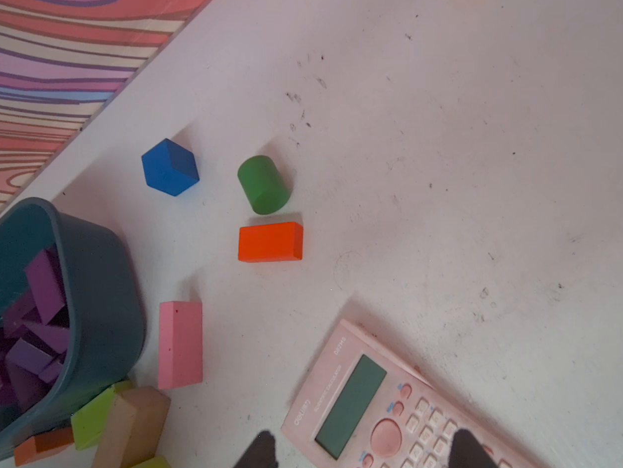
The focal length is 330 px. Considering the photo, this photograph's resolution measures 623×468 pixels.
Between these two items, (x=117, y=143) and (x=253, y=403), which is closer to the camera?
(x=253, y=403)

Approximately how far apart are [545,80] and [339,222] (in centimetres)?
16.3

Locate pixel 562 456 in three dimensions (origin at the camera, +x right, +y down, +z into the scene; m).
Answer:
(0.138, 0.114, 0.158)

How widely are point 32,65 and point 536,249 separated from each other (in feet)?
1.65

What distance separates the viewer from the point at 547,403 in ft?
0.55

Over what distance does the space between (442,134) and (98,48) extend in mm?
383

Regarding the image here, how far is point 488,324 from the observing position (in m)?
0.19

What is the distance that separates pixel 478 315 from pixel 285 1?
30.2 cm

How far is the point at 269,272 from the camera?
0.27 meters

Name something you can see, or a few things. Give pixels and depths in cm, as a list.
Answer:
- pink bar (179, 343): 27.2 cm
- pink calculator (421, 427): 18.4 cm
- storage bin (102, 298): 29.7 cm

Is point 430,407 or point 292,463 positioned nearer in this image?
point 430,407

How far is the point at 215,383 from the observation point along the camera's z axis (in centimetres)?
27.7

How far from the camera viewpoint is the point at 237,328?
278 millimetres

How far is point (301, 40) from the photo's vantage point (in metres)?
0.31

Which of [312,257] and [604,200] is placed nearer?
[604,200]

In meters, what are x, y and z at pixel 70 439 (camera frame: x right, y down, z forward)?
(-0.222, 0.181, 0.339)

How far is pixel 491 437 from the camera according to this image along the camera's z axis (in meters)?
0.17

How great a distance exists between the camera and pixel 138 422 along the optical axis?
0.889ft
